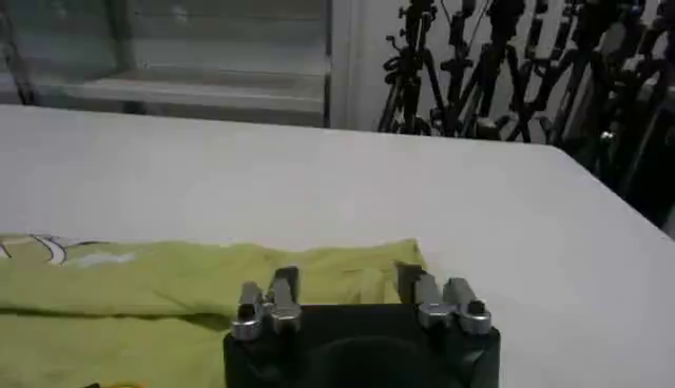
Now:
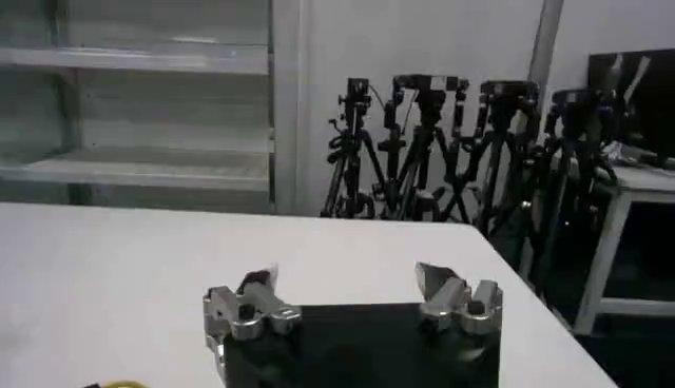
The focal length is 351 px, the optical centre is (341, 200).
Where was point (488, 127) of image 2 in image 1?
[571, 45]
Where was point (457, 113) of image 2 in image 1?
[534, 29]
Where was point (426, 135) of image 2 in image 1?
[496, 55]
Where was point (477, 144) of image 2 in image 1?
[552, 68]
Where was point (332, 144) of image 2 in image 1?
[388, 66]
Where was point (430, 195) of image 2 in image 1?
[493, 124]
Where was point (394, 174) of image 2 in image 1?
[456, 98]
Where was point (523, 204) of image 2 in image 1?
[603, 134]
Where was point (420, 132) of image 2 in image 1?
[488, 51]
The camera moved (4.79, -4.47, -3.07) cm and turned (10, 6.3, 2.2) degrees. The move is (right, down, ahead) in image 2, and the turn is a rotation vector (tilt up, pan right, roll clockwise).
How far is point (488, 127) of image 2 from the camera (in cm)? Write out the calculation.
Match in image 1: (571, 45)
Lens distortion: small
Without the rotation = (571, 45) rotated by (-10, -6.3, -2.2) degrees = (504, 114)
Shift in x = 504 - 488 = 16 px
Pixels from centre = 504 - 341 = 163 px
Depth = (focal length * move right - pixels from centre * move ahead) / shift = (351 * 4.79 - 163 * (-3.07)) / 16 = (1681.29 - (-500.41)) / 16 = 2181.7 / 16 = 136.4 cm
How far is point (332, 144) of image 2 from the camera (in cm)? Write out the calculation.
Match in image 1: (388, 66)
Lens distortion: small
Without the rotation = (388, 66) rotated by (-10, -6.3, -2.2) degrees = (344, 132)
Shift in x = 344 - 332 = 12 px
Pixels from centre = 344 - 341 = 3 px
Depth = (focal length * move right - pixels from centre * move ahead) / shift = (351 * 4.79 - 3 * (-3.07)) / 12 = (1681.29 - (-9.21)) / 12 = 1690.5 / 12 = 140.9 cm
